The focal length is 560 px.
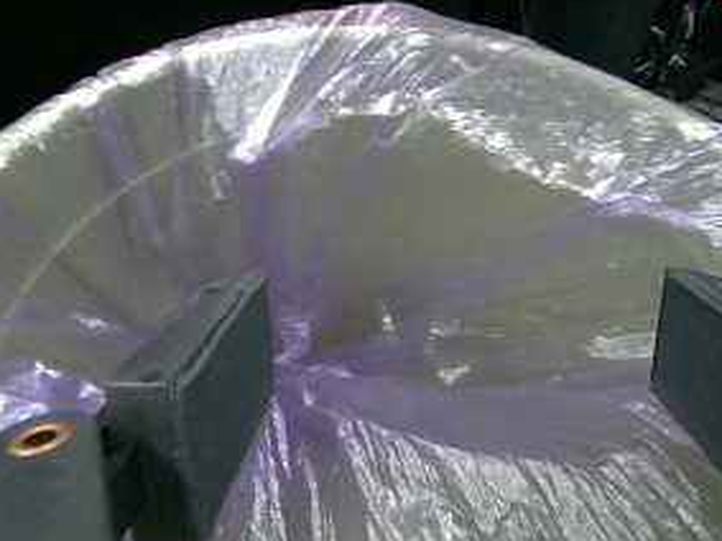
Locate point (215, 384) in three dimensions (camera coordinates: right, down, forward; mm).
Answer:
(-19, 15, 76)

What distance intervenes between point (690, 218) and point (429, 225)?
0.08 m

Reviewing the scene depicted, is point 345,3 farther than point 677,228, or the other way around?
point 345,3

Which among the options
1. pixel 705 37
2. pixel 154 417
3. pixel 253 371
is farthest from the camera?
pixel 705 37

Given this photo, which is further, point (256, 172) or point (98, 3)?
point (98, 3)

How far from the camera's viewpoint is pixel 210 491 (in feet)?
0.24

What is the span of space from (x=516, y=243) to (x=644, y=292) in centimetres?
4.0

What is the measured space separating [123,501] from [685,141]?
0.16 m

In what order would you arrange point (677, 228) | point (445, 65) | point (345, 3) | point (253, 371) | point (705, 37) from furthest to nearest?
point (705, 37)
point (345, 3)
point (445, 65)
point (677, 228)
point (253, 371)

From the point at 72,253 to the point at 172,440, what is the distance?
0.12 meters

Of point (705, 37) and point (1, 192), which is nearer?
point (1, 192)

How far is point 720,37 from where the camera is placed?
5.312ft

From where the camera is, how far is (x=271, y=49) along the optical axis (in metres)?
0.19

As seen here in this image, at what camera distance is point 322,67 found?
0.18 meters

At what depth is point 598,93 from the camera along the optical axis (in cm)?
16.6

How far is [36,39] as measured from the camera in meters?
1.14

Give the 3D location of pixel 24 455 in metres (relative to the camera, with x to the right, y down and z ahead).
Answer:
(-0.035, 0.019, 0.061)

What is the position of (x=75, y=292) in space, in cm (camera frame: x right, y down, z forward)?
(-8.1, 0.6, 16.6)

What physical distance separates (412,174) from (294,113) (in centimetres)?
4.3

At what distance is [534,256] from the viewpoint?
0.17m

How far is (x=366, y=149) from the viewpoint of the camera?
0.18m

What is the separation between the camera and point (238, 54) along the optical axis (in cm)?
18.4

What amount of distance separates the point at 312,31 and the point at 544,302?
118mm
